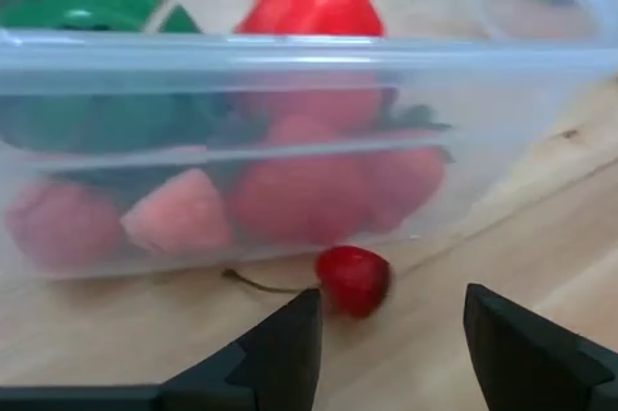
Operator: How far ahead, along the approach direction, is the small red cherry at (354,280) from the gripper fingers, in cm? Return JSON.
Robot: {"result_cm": 1.1}
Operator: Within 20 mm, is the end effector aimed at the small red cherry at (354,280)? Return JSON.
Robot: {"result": true}
